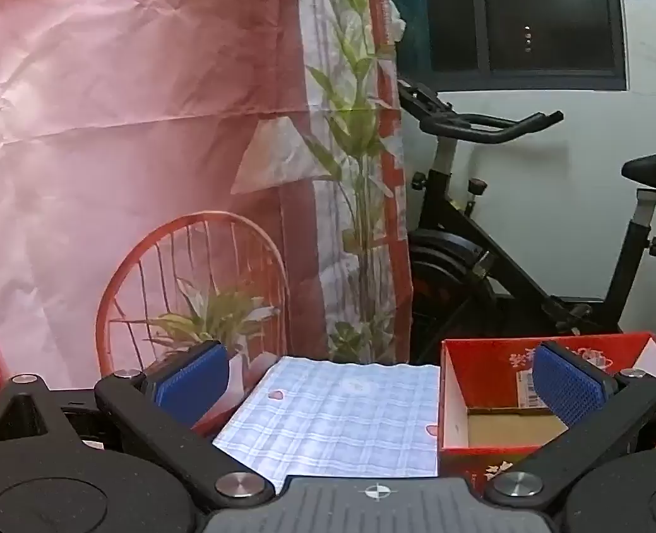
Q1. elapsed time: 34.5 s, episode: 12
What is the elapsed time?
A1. 34.5 s

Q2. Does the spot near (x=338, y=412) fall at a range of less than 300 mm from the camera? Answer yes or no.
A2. no

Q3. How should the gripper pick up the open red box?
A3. Grip one of its upright side walls near the top edge and lift gently so the thin wall doesn't bend.

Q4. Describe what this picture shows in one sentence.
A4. A gripper with two blue-padded fingers faces a checked blue and white surface and an open red box, with a printed pink curtain and a black exercise bike behind.

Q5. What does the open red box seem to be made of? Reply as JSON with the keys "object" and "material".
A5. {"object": "open red box", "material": "cardboard"}

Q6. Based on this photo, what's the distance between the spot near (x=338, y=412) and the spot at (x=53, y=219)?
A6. about 484 mm

